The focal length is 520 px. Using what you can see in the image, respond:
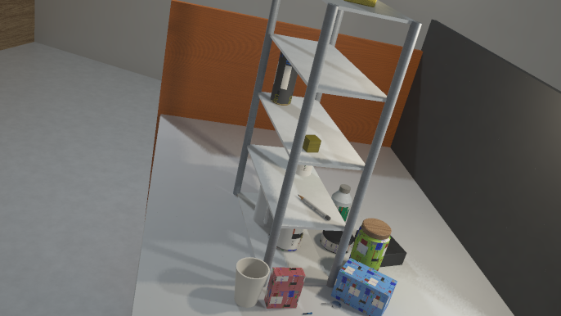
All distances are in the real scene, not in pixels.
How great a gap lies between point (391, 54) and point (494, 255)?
33.40 inches

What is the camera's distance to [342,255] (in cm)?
115.0

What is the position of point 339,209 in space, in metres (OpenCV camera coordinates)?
(0.162, 0.141, 1.401)

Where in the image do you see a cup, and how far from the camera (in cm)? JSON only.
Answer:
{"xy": [249, 286], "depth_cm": 103.9}

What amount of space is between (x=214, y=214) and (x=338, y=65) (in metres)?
0.509

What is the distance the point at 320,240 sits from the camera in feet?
4.396

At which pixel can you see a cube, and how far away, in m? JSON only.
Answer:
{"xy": [311, 143], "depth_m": 1.063}

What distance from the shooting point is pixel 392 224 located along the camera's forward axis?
1512mm

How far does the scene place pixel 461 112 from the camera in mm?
1588

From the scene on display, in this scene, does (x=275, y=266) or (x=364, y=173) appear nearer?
(x=364, y=173)

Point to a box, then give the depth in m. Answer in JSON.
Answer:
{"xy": [363, 288], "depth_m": 1.114}

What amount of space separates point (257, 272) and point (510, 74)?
866 millimetres

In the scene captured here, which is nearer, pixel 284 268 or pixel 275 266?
pixel 284 268

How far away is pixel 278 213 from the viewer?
3.474ft

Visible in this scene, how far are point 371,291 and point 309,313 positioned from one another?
142 millimetres

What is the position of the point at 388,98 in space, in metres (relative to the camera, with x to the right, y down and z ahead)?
(0.208, -0.114, 0.994)

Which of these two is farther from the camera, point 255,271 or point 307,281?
point 307,281

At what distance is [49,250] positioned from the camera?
2.484m

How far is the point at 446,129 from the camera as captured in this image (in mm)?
1664

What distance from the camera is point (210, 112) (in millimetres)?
1886
